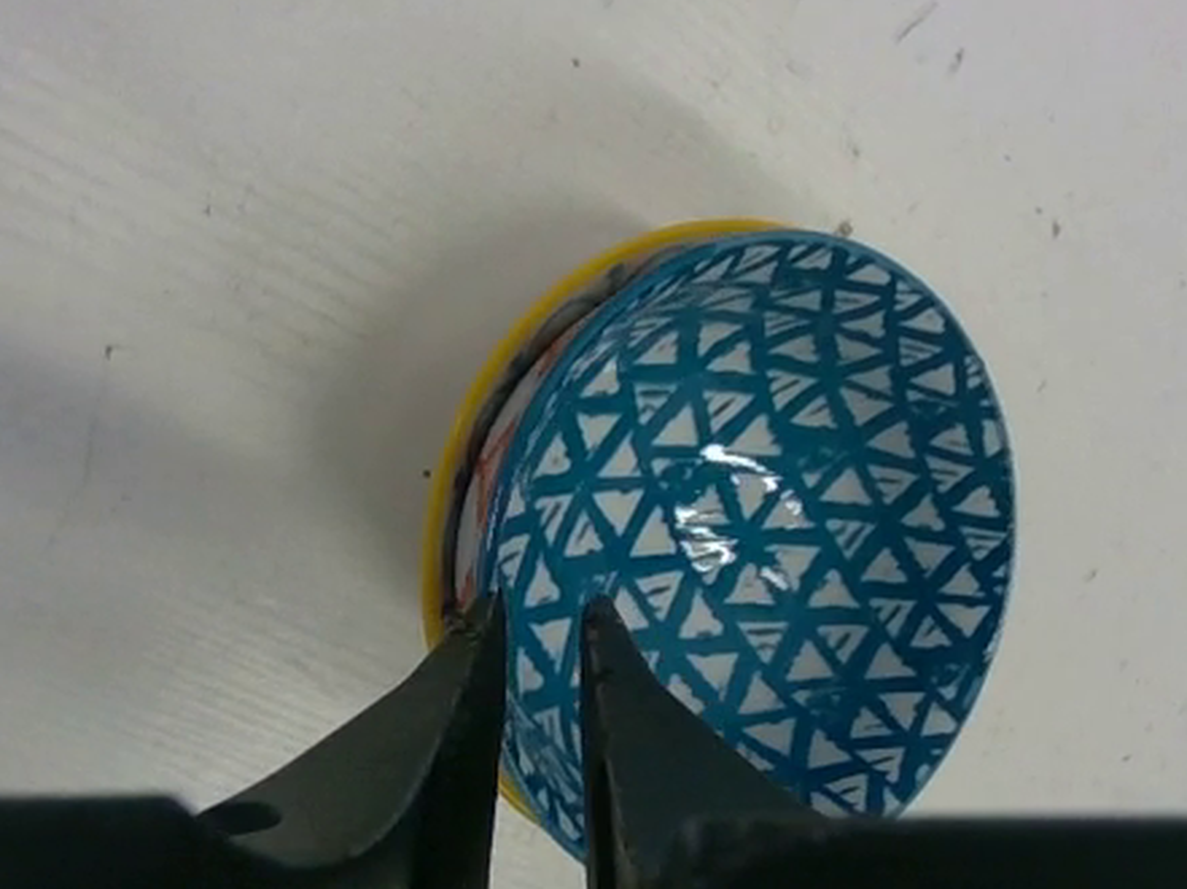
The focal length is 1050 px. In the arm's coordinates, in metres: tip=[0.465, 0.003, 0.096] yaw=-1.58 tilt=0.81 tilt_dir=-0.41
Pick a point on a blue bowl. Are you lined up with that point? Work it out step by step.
Blue bowl: pixel (776, 521)
Where the gripper would land if it went straight down: (395, 571)
Error right in the image ≈ 0.073 m
Error up in the image ≈ 0.012 m
Image right, in the arm's axes = (cos(yaw), sin(yaw)) = (cos(-1.58), sin(-1.58)) = (-0.009, -1.000)
Image up, in the arm's axes = (-sin(yaw), cos(yaw)) = (1.000, -0.009)
Move = error right * image right + error up * image up = 0.073 * (-0.009, -1.000) + 0.012 * (1.000, -0.009) = (0.011, -0.073) m
Target = tip + move = (0.465, 0.003) + (0.011, -0.073) = (0.476, -0.070) m
Distance to move = sqrt(0.011^2 + (-0.073)^2) = 0.074 m
Lined up (within 0.02 m)? 0.074 >= 0.02, so no
